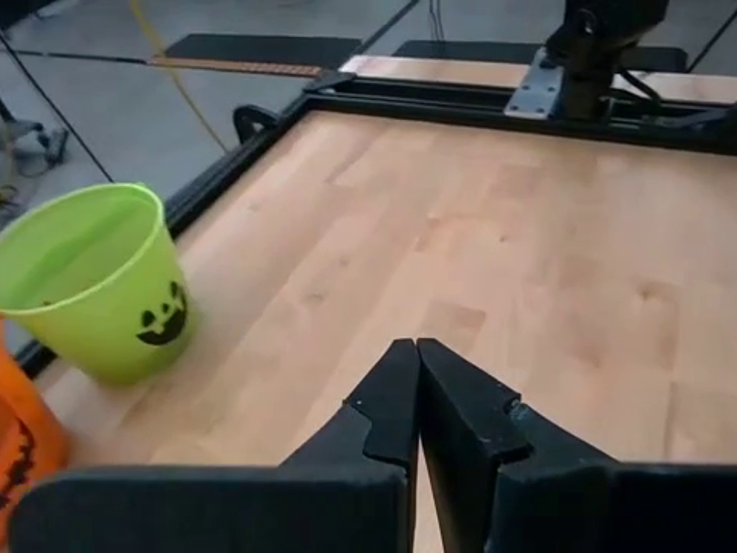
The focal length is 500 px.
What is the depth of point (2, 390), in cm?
30.5
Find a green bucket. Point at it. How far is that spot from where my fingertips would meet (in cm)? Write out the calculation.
Where the fingertips would meet: pixel (412, 368), depth ≈ 11.0 cm
Green bucket: pixel (77, 271), depth ≈ 44.6 cm
Forward = object depth - fingertip depth = 44.6 - 11.0 = 33.6 cm
Right of the fingertips ≈ -27.0 cm
Down from the fingertips ≈ -2.8 cm
Total distance = sqrt(forward^2 + right^2 + down^2) = sqrt(33.6^2 + (-27.0)^2 + (-2.8)^2) = 43.2 cm
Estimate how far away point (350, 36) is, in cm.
328.2
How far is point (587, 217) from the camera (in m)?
0.480
